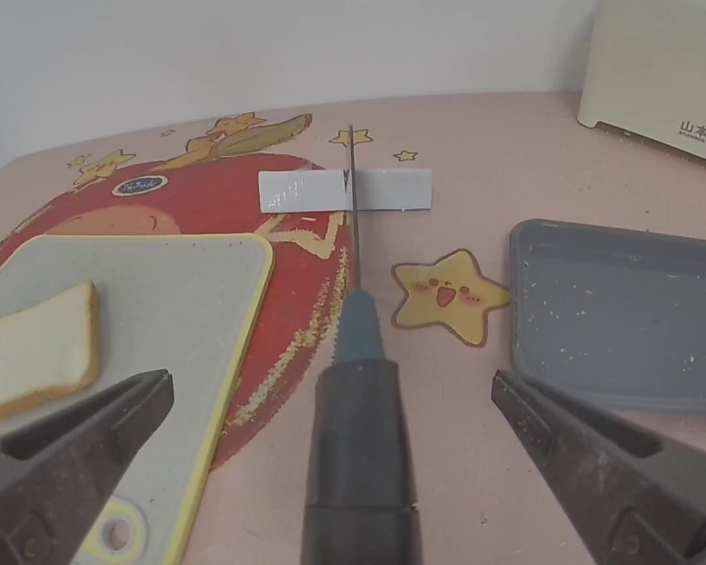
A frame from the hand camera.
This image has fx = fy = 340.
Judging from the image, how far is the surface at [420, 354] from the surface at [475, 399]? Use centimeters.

roughly 3.1 centimeters

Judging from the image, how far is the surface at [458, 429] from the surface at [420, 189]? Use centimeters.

roughly 14.4 centimeters

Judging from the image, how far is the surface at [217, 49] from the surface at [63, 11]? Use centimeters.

roughly 23.7 centimeters

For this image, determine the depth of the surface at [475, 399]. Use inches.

Looks like 5.5 inches.

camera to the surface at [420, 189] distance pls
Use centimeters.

About 21.4 centimeters.

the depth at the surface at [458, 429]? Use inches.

I'd estimate 5.2 inches.

